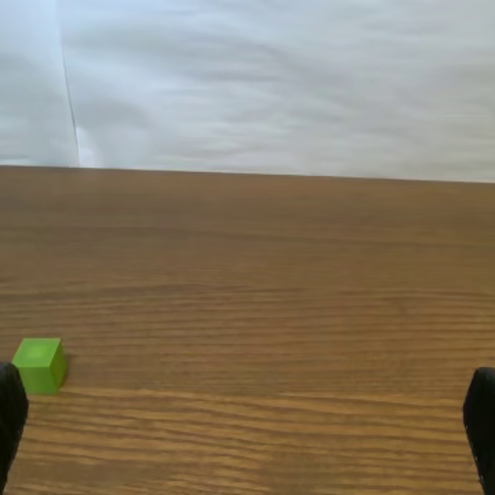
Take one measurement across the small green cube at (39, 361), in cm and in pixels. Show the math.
Actual size ≈ 3.6 cm
Opposite edges: (39, 338), (39, 392)
Size in the image = 392 - 338 = 54 px
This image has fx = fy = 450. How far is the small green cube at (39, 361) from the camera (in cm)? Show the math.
Distance = focal length × actual size / size in the image = 450 × 3.6 / 54 = 30.0 cm
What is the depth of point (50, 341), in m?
0.315
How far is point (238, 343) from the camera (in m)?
0.351
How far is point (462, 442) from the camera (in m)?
0.282
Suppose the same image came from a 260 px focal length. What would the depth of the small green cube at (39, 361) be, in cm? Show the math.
Distance = focal length × actual size / size in the image = 260 × 3.6 / 54 = 17.3 cm
